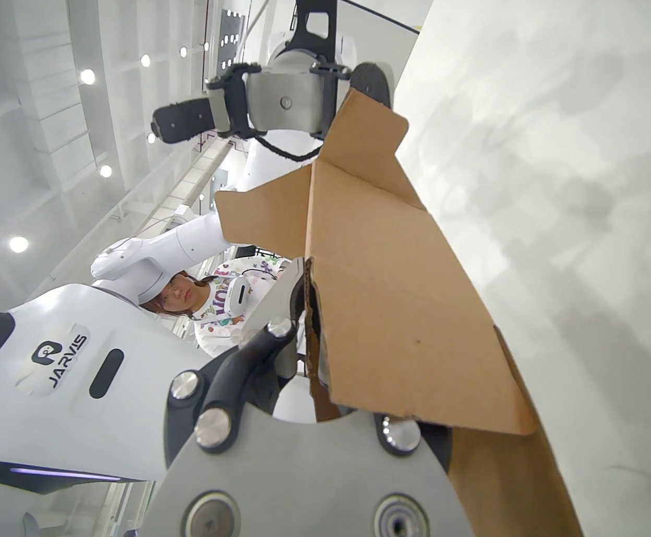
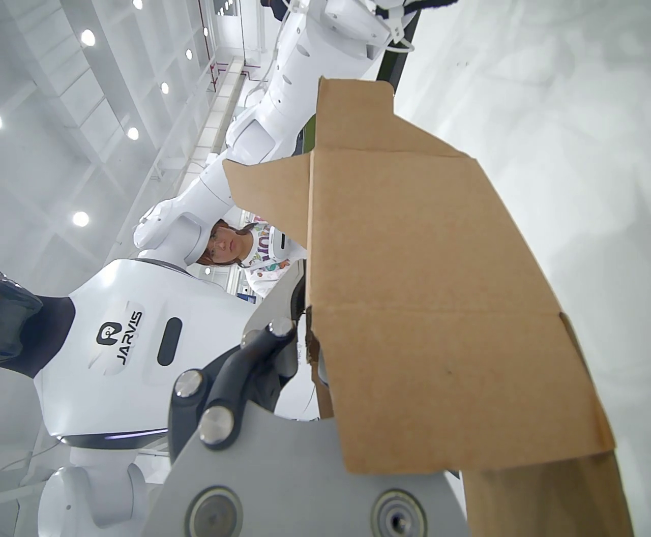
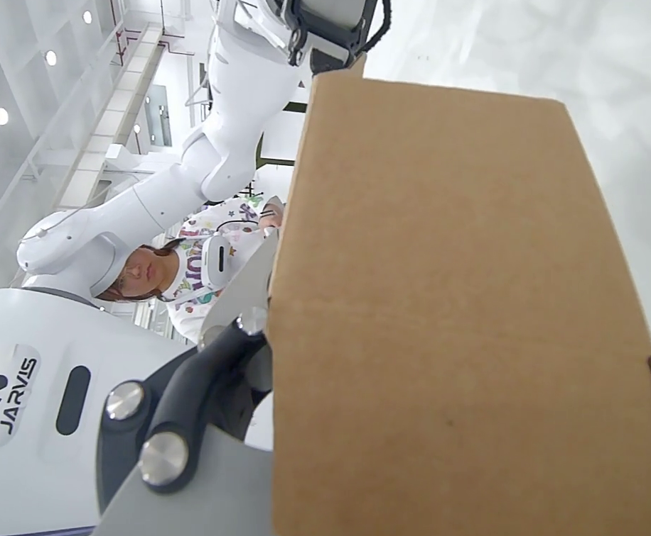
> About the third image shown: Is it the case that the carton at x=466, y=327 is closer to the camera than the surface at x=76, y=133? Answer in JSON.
{"answer": true}
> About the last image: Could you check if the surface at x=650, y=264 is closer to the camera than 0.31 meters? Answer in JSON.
{"answer": true}
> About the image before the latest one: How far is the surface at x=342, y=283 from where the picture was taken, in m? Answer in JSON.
{"answer_m": 0.072}
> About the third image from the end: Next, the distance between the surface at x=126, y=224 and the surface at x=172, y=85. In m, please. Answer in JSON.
{"answer_m": 3.026}
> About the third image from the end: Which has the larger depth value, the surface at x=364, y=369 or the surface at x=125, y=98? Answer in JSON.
{"answer": "surface at x=125, y=98"}
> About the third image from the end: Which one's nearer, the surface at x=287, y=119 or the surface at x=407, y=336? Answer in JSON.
{"answer": "surface at x=407, y=336"}
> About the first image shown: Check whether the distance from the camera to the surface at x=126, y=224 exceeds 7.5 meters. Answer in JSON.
{"answer": false}
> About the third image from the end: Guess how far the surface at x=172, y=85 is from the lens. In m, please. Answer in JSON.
{"answer_m": 4.675}
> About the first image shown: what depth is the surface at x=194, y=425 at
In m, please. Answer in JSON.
{"answer_m": 0.063}
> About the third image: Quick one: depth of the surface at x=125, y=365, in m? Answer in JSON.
{"answer_m": 0.410}
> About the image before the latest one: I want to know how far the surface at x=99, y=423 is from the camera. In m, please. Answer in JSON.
{"answer_m": 0.285}
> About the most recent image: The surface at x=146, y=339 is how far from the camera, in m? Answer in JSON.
{"answer_m": 0.452}
